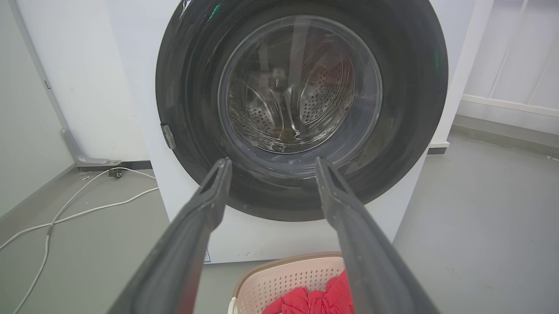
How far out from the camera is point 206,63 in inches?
13.66

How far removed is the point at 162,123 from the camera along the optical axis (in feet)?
1.24

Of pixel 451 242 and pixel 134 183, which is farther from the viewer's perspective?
pixel 134 183

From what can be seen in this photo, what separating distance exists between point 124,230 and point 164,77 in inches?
27.79

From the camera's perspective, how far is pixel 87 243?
0.72 metres

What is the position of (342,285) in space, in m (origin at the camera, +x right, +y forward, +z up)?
(0.144, 0.471, -0.300)

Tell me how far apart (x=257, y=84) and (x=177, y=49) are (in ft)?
0.50

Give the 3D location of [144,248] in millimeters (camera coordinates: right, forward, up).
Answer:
(-442, 697, -321)

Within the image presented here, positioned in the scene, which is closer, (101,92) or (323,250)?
(323,250)

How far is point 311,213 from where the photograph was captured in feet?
1.54

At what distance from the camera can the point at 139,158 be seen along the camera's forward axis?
110.2cm

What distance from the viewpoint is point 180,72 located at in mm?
339

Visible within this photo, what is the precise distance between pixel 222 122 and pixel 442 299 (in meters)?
0.72

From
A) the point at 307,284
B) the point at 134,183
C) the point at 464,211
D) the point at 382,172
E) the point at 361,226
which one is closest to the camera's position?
the point at 361,226

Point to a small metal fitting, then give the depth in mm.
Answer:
[167,136], 378 mm

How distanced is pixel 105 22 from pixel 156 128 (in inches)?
28.76

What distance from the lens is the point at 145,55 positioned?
34.7 centimetres

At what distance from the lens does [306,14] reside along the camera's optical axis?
1.055 ft
